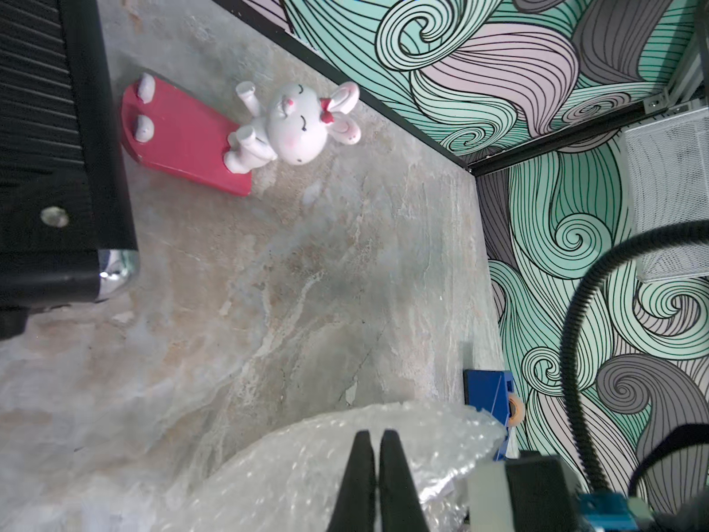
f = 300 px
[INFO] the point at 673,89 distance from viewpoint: 49.0 centimeters
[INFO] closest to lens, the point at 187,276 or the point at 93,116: the point at 93,116
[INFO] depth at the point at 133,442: 15.8 centimeters
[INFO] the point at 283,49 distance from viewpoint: 28.3 centimeters
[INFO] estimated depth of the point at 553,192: 66.9 centimeters
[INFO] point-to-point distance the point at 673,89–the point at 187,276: 78.5 centimeters
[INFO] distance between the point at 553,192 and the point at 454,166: 27.3 centimeters
